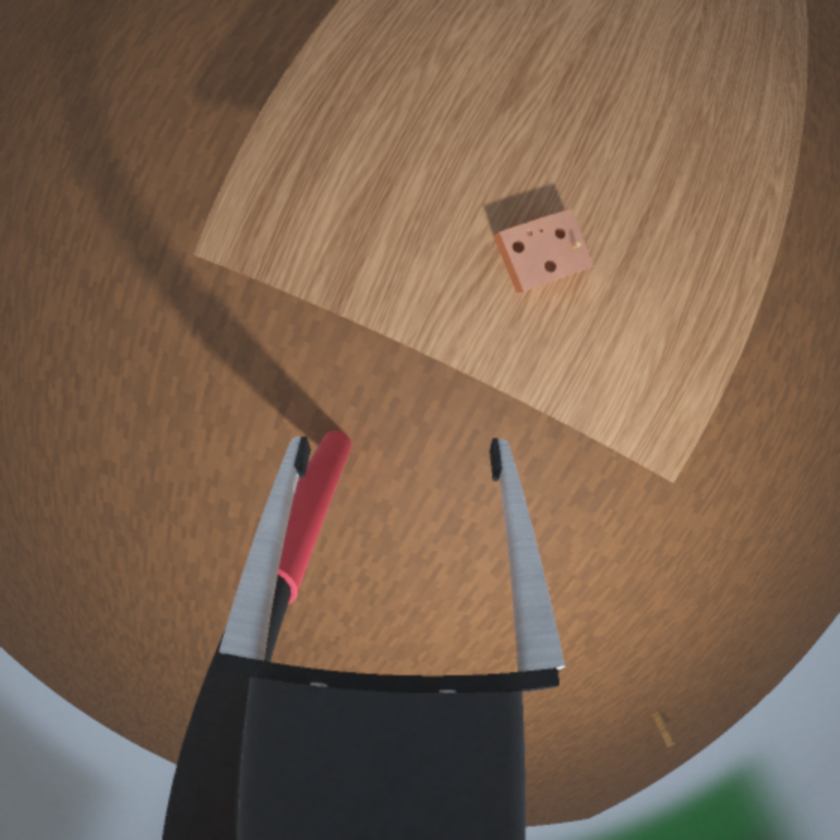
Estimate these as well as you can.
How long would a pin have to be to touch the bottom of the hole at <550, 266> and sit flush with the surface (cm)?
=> roughly 2.1 cm
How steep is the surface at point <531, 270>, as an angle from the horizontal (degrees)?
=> roughly 0°
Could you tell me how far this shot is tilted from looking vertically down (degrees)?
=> roughly 18°
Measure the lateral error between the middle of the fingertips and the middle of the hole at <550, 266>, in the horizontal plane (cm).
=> roughly 19.0 cm
